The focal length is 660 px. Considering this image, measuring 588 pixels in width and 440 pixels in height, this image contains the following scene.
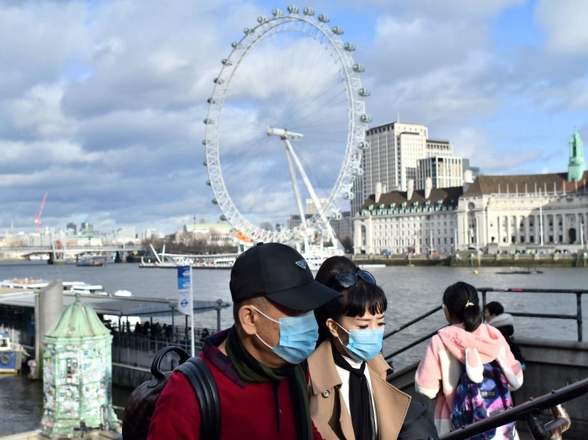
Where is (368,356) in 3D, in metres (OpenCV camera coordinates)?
(0.30, 0.55, 2.62)

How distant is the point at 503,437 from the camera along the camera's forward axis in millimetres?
3570

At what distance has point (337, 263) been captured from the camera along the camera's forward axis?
329 cm

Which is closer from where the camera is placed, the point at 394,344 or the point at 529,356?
the point at 529,356

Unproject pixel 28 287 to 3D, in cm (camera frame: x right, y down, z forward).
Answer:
(-1398, 357, 3457)

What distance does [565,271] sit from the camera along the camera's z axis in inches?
2782

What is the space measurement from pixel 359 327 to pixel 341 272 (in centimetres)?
38

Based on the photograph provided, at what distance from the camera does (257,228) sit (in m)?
52.7

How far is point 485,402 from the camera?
142 inches

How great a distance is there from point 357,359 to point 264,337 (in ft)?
2.61

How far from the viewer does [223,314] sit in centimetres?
3256

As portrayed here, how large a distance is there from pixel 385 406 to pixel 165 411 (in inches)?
38.0

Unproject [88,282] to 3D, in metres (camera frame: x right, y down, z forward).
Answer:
(-21.21, 6.45, 67.57)

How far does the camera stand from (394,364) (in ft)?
55.0

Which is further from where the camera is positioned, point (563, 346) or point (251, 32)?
point (251, 32)

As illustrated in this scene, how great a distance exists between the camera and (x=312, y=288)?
1.98 metres

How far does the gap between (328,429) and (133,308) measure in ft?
64.8

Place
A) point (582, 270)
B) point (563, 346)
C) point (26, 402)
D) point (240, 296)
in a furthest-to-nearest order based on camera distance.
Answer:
point (582, 270), point (26, 402), point (563, 346), point (240, 296)

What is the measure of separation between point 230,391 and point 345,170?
44.9 metres

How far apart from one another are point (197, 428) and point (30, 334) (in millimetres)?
27127

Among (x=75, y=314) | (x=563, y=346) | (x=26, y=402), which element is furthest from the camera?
(x=26, y=402)

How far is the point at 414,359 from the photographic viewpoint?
17483mm

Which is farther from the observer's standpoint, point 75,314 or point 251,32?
point 251,32
